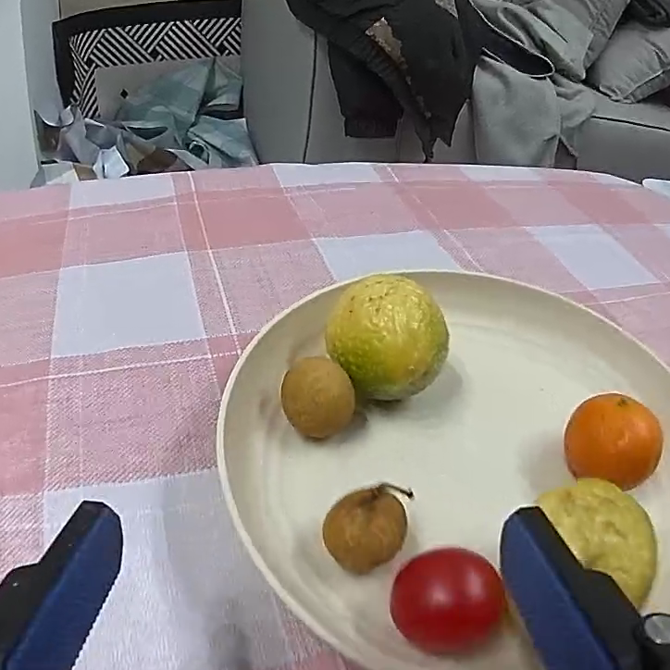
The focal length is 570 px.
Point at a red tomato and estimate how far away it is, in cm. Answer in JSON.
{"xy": [446, 592], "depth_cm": 14.5}
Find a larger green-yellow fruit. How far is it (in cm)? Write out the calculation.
Pixel: (384, 329)
Opposite edges: (350, 286), (427, 385)
Apparent size = sqrt((427 - 350)^2 + (385 - 286)^2) = 125 px
True size ≈ 4.8 cm
Distance from the camera = focal length * true size / apparent size = 570 * 4.8 / 125 = 21.9 cm
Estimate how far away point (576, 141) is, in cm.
108.7
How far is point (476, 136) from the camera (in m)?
1.03
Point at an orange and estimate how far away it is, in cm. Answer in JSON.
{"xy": [615, 438], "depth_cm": 18.6}
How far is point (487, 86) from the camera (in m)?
0.97
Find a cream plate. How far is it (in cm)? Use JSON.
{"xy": [477, 446], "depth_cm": 22.1}
